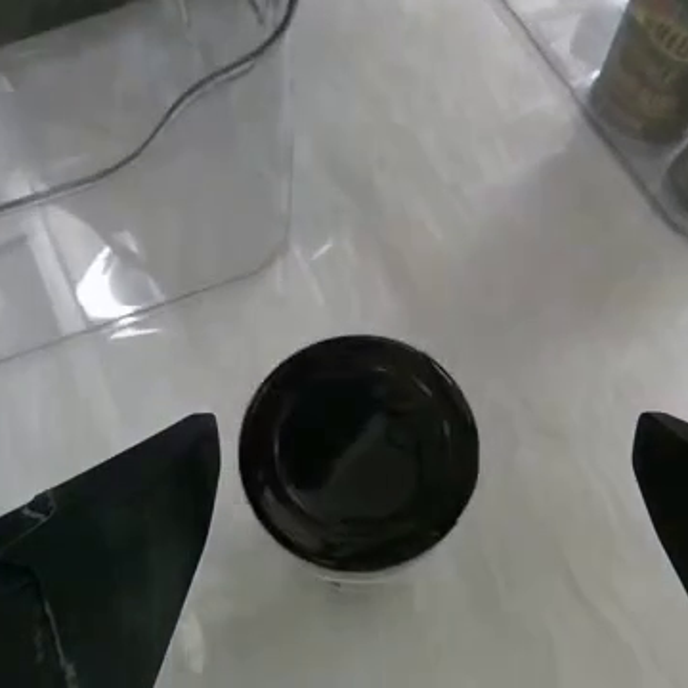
[request] A rangefinder aimed at the black lid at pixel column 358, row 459 accidentally measured the olive-labelled jar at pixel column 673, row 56 instead. Is the resulting reading for the black lid too high or too low?
[reply] Too high
[request] If the black lid and the olive-labelled jar were packed into a tray keeping their left-to-right order from the photo, which end would the black lid go in, right or left?
[reply] Left
[request] Does nudging the black lid toward the right edge of the picture mean closing in on the olive-labelled jar sideways?
[reply] Yes
[request] If depth is the z coordinate along the optical axis, pointing away from the lens, is the depth of the olive-labelled jar higher than that of the black lid?
[reply] Yes
[request] Scanning the photo bottom row first and moving up, which gets encountered earlier, the black lid or the olive-labelled jar?
[reply] The black lid
